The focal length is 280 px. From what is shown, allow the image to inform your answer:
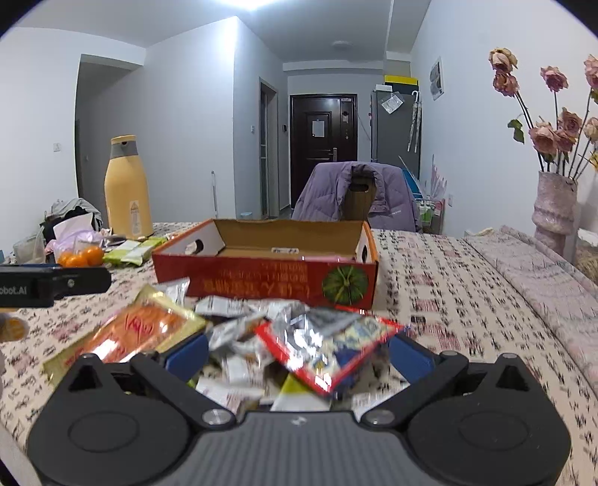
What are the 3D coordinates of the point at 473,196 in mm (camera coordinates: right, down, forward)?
(1000, -429, 1343)

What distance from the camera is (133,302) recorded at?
0.261 metres

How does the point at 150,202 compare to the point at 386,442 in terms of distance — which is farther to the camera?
the point at 150,202

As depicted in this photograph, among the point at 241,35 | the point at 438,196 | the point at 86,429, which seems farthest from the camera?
the point at 241,35

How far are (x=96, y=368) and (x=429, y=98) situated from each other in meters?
2.954

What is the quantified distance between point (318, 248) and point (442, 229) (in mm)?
1746

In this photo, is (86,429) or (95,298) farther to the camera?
(95,298)

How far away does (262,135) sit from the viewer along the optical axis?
11.714 feet

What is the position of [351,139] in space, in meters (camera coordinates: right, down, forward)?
(0.896, -2.271, 4.407)

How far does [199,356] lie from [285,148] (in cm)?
488.7

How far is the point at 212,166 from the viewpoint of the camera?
279.6cm

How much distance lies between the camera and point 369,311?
366mm

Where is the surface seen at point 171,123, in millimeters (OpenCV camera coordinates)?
(-1494, -1702, 2662)

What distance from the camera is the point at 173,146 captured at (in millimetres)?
2765

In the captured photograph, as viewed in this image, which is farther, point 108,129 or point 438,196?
point 108,129

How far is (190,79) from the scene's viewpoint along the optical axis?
95.54 inches

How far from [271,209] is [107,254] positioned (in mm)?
3744

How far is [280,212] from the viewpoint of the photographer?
180.42 inches

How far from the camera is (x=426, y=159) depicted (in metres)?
2.442

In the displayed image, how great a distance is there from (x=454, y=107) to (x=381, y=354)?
1.983m

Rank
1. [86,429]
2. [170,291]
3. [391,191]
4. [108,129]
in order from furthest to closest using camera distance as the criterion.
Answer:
[108,129] → [391,191] → [170,291] → [86,429]

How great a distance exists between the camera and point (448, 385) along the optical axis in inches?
2.67

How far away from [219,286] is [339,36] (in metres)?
3.991
